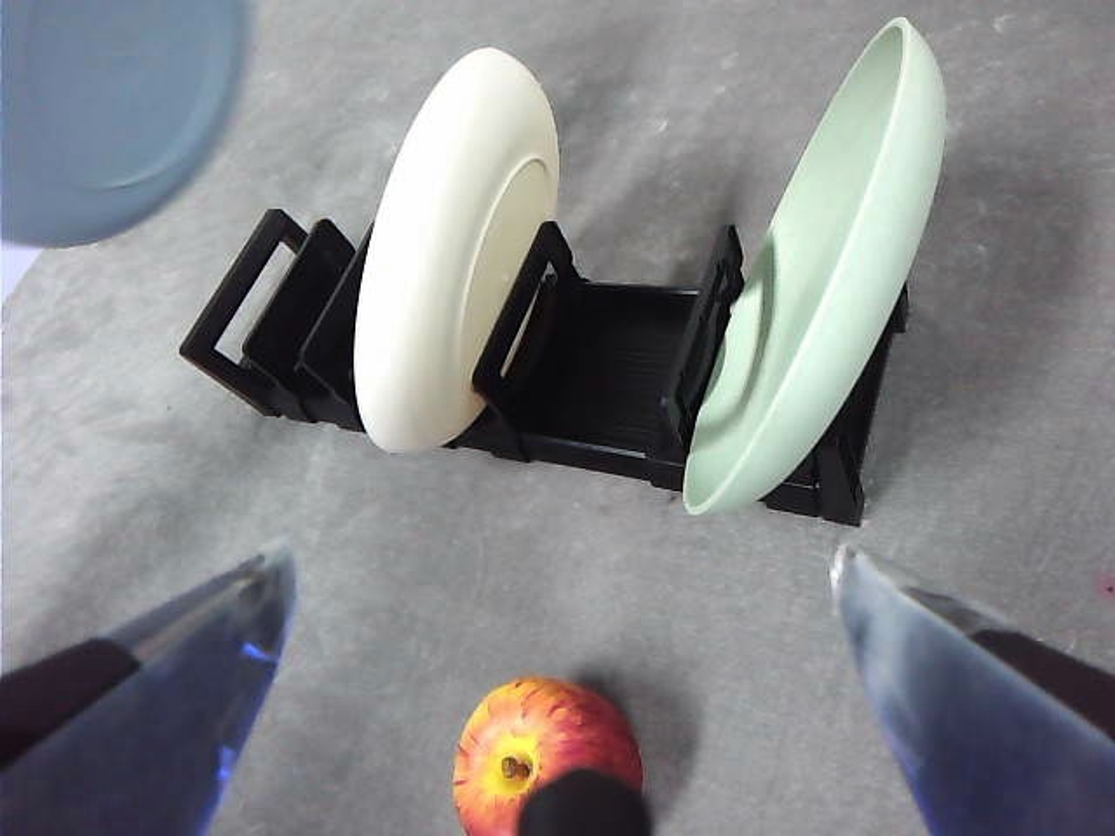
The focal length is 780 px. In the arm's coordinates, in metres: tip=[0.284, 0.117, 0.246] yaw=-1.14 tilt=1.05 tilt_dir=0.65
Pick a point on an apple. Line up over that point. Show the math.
Apple: at (546, 751)
Where the gripper would land: (771, 814)
Offset right in the picture ≈ -0.072 m
Offset up in the picture ≈ 0.016 m
Picture right, in the arm's axes = (cos(yaw), sin(yaw)) = (cos(-1.14), sin(-1.14)) = (0.418, -0.909)
Picture up, in the arm's axes = (-sin(yaw), cos(yaw)) = (0.909, 0.418)
Move = offset right × picture right + offset up × picture up = -0.072 × (0.418, -0.909) + 0.016 × (0.909, 0.418) = (-0.016, 0.072) m
New position = tip + move = (0.284, 0.117) + (-0.016, 0.072) = (0.268, 0.189) m
Distance to move = √((-0.016)² + 0.072²) = 0.074 m
Lined up before the move (within 0.02 m)? 0.074 ≥ 0.02, so no
